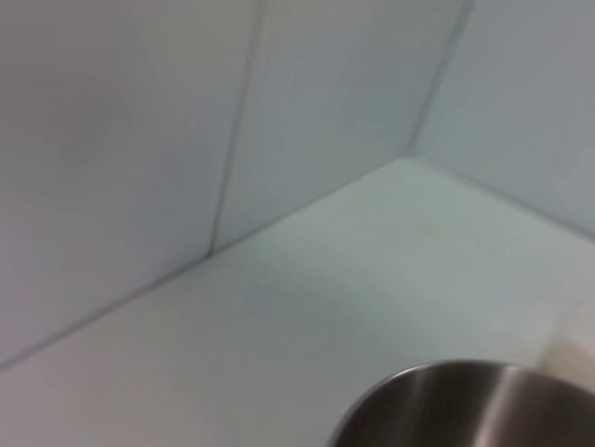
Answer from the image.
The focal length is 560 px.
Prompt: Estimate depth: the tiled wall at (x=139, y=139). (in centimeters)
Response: 35.3cm

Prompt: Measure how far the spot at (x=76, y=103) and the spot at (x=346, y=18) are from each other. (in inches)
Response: 10.1in

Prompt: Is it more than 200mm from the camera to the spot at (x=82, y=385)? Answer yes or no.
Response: yes

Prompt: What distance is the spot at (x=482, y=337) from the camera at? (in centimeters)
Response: 48.1cm

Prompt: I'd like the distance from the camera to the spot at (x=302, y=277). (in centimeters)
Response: 49.7cm

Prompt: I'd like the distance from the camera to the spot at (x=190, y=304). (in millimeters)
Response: 438mm

